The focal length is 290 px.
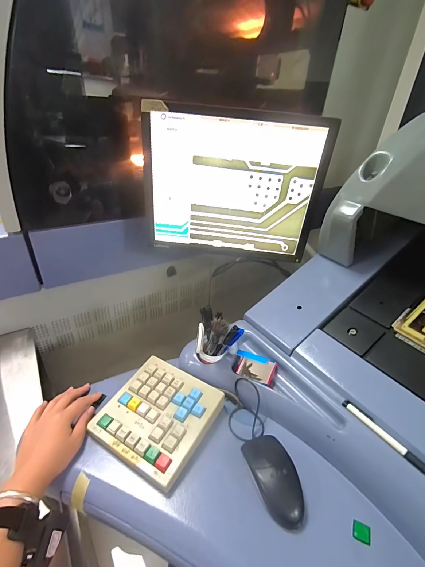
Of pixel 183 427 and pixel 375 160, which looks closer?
pixel 183 427

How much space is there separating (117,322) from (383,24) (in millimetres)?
1287

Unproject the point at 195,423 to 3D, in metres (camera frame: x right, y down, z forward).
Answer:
(-0.027, 0.217, 0.448)

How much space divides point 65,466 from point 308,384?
38.3 cm

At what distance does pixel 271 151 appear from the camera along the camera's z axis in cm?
57.0

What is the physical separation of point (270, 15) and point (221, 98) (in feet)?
1.82

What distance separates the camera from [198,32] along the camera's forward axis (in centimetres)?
166.7

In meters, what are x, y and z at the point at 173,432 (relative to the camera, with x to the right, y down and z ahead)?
(-0.058, 0.223, 0.432)

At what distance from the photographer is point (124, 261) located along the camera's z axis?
0.86 metres

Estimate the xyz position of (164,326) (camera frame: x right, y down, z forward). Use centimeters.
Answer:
(-17.9, 15.9, 108.3)

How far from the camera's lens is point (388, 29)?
92.9 cm

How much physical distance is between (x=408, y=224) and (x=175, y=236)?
0.51 m

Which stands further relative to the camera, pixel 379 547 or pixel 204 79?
pixel 204 79

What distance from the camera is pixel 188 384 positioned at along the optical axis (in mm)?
503

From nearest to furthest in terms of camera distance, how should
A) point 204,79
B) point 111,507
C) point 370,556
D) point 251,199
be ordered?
point 370,556 < point 111,507 < point 251,199 < point 204,79

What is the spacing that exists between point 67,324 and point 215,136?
2.267 feet

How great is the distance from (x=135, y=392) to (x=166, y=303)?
571 mm

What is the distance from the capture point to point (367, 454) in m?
0.40

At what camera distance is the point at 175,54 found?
179.4 cm

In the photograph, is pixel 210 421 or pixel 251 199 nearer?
pixel 210 421

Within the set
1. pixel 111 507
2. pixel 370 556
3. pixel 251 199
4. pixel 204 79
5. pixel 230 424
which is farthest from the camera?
pixel 204 79

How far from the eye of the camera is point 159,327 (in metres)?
1.07

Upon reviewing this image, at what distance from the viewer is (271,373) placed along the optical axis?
497mm
